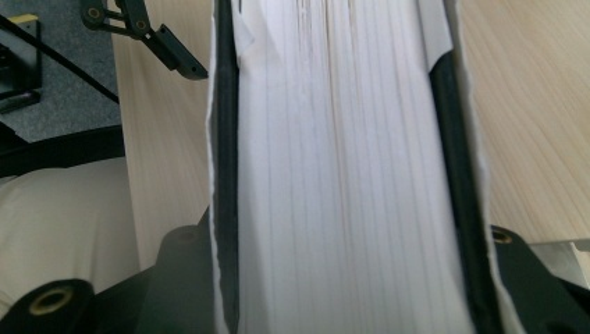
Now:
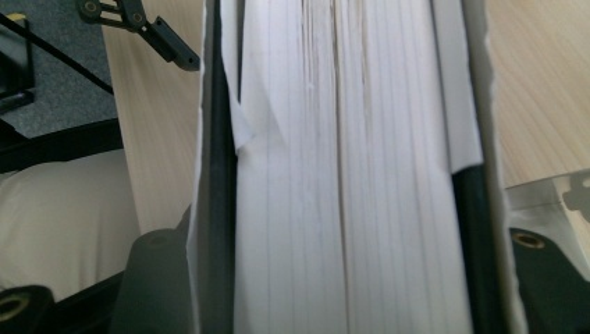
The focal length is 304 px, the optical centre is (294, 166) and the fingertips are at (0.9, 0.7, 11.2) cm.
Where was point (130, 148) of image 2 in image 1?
[131, 154]
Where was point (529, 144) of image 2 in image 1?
[539, 180]
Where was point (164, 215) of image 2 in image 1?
[162, 226]
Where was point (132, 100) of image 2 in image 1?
[136, 106]
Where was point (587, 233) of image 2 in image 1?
out of view
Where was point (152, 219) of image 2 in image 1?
[149, 230]
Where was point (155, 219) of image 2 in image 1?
[152, 230]
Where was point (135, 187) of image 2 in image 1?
[134, 199]
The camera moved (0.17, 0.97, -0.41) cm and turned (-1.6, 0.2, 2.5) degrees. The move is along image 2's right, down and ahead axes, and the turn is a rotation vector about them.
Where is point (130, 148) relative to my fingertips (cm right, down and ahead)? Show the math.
In image 1: (131, 154)
Lens distortion: small
With the camera's turn undone = (131, 154) rotated by (1.6, -0.2, -2.5) degrees = (129, 153)
Disparity in y = 153 − 148 = 5 px, too small to triangulate
Estimated depth ≈ 27.7 cm
Right of the camera ≈ -15.1 cm
Down from the camera ≈ -1.7 cm
From the fingertips = (right, down, depth) − fingertips = (-15.1, -1.7, 27.7) − (0.9, 0.7, 11.2) = (-16.0, -2.4, 16.5) cm
Between the fingers? no
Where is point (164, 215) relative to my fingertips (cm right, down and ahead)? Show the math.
In image 1: (162, 226)
Lens distortion: small
With the camera's turn undone = (162, 226) rotated by (1.6, -0.2, -2.5) degrees = (164, 223)
Disparity in y = 223 − 215 = 8 px, too small to triangulate
Estimated depth ≈ 25.8 cm
Right of the camera = (x − centre x) × depth ÷ focal length = (164 − 294) × 25.8 ÷ 304 = -11.0 cm
Down from the camera = (y − centre y) × depth ÷ focal length = (215 − 166) × 25.8 ÷ 304 = 4.2 cm
From the fingertips = (right, down, depth) − fingertips = (-11.0, 4.2, 25.8) − (0.9, 0.7, 11.2) = (-11.9, 3.5, 14.6) cm
Between the fingers? no
